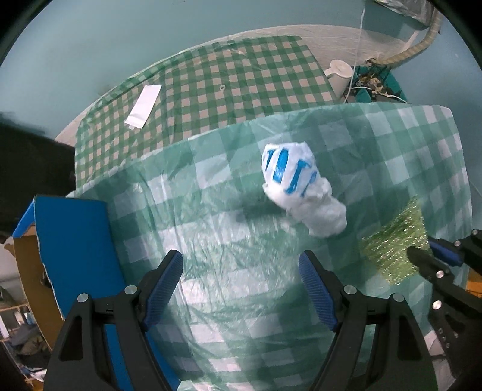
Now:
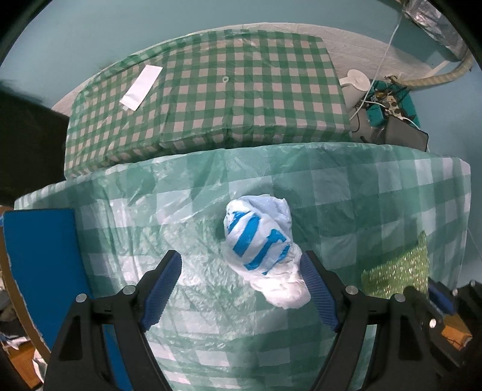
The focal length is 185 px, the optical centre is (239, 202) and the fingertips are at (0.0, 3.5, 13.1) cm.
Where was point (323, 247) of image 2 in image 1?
[343, 183]
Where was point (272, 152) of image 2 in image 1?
[285, 116]
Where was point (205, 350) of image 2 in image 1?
[256, 316]
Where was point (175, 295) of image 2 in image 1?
[220, 258]
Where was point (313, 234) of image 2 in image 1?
[332, 173]
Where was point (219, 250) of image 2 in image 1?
[258, 199]
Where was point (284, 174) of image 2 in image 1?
[298, 130]
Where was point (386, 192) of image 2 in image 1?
[381, 135]
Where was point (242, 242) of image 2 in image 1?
[278, 172]
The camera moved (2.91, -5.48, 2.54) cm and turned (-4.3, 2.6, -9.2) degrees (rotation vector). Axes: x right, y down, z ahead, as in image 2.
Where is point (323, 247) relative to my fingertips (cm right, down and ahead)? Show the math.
Same point in image 1: (343, 183)
Lens distortion: too large to triangulate
Depth by eye: about 14.5 cm
Right of the camera: about 7.2 cm
Down from the camera: about 3.9 cm
From the fingertips = (right, down, depth) - fingertips = (7.2, 3.9, 14.5) - (0.0, 3.5, 13.1) = (7.2, 0.4, 1.4) cm
Between the fingers? no
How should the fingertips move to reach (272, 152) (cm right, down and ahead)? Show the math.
Same point in image 1: (285, 116)
Lens distortion: too large to triangulate
Depth by eye: about 14.7 cm
Right of the camera = (x - centre x) * depth / focal length = (272 - 239) * 14.7 / 185 = 2.6 cm
Down from the camera = (y - centre y) * depth / focal length = (152 - 202) * 14.7 / 185 = -4.0 cm
From the fingertips = (right, down, depth) - fingertips = (2.6, -4.0, 14.7) - (0.0, 3.5, 13.1) = (2.6, -7.5, 1.6) cm
Between the fingers? no
